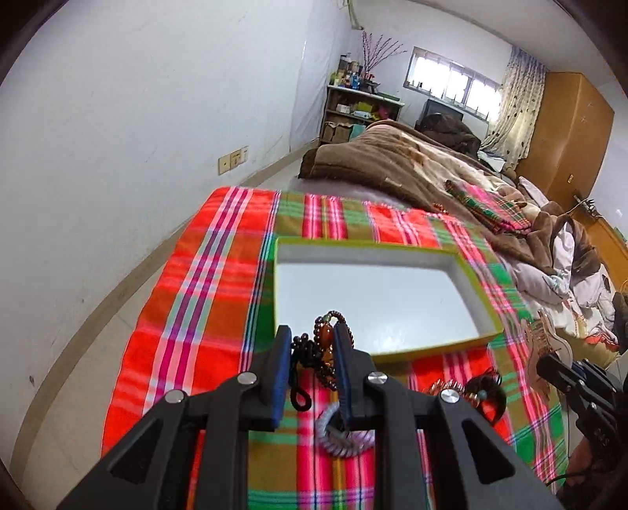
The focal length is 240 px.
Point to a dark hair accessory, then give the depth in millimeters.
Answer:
[483, 392], 177 millimeters

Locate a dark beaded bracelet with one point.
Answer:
[318, 353]

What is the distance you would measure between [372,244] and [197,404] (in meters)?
0.281

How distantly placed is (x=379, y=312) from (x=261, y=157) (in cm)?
139.0

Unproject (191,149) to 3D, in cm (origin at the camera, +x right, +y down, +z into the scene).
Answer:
(-48.8, -49.3, 81.7)

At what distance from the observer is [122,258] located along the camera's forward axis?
0.685 m

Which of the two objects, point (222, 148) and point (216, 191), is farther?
point (222, 148)

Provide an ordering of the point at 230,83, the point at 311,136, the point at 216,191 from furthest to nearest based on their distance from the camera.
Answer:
the point at 311,136 → the point at 230,83 → the point at 216,191

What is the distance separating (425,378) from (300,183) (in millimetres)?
472

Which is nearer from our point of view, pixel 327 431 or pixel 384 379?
pixel 384 379

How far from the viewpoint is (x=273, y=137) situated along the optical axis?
4.550 feet

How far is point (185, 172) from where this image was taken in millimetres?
845

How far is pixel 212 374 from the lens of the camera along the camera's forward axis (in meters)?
0.189

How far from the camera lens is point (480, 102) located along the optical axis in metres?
1.598

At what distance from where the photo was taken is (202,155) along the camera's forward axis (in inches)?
35.29

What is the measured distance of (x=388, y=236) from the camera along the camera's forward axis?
36.5cm

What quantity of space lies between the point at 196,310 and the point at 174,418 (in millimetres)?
192

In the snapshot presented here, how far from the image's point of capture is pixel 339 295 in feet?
0.904

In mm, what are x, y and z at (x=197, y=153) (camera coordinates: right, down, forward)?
(-479, -494, 863)
